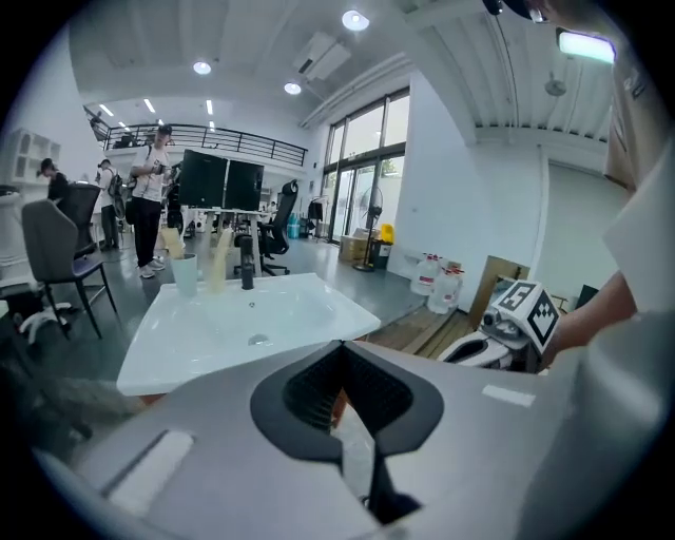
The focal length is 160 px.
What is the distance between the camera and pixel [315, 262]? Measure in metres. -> 2.78 metres.
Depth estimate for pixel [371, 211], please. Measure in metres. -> 2.52 metres.
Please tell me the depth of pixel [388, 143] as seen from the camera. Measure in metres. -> 3.17 metres.
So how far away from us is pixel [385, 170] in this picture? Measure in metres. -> 3.33 metres.
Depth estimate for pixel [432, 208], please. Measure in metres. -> 2.31 metres.
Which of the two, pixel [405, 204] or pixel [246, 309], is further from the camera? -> Pixel [405, 204].
